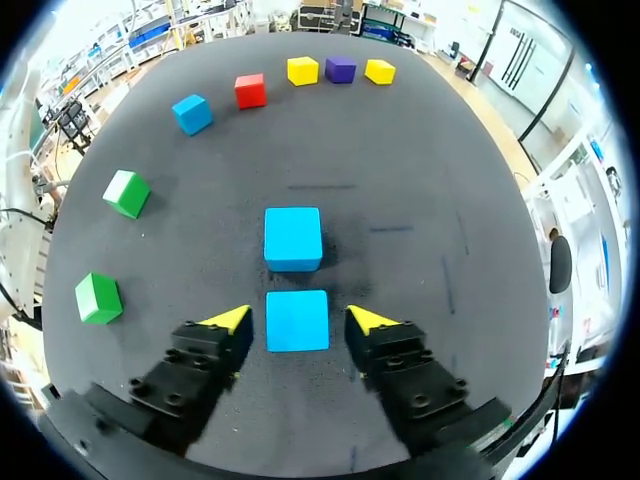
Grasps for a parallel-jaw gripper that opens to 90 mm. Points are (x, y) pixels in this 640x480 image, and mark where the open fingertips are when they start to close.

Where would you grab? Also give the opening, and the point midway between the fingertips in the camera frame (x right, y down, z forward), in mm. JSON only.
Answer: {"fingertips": [[229, 100], [275, 93]], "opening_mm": 53, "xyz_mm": [-60, -153, 195]}

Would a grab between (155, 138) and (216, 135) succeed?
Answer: No

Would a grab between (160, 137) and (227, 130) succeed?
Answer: No

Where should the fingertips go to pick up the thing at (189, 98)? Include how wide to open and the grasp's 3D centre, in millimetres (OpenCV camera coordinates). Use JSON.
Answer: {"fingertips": [[173, 134], [214, 107]], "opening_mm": 54, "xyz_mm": [-120, -121, 179]}

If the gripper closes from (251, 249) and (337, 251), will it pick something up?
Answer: Yes

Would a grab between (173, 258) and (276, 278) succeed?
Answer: No

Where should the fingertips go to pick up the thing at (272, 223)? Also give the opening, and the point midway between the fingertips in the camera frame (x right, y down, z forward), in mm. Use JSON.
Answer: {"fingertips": [[252, 248], [335, 247]], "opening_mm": 52, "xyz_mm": [-7, 9, 132]}

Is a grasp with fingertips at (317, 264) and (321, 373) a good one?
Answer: No

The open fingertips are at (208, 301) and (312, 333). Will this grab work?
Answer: No

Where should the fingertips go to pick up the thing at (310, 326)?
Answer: [[253, 320], [340, 319]]

